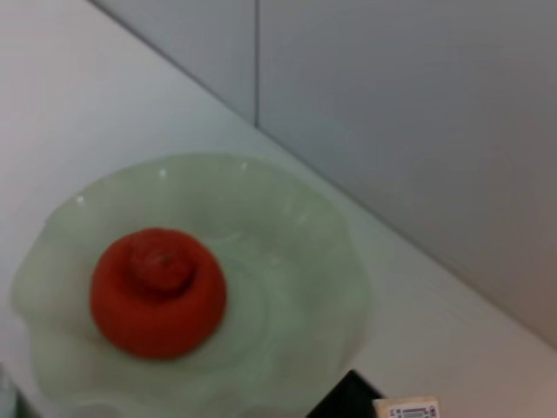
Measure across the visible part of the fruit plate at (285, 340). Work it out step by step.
Actual size ≈ 23.9 cm
Edge pixels: (12, 285), (369, 285)
Size in the image = 369 − 12 = 357 px
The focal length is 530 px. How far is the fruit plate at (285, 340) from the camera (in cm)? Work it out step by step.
Distance = focal length × actual size / size in the image = 530 × 23.9 / 357 = 35.5 cm
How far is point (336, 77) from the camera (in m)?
0.39
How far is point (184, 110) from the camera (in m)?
0.53
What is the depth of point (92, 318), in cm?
33.2
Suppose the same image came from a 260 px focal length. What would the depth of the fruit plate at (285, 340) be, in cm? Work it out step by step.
Distance = focal length × actual size / size in the image = 260 × 23.9 / 357 = 17.4 cm
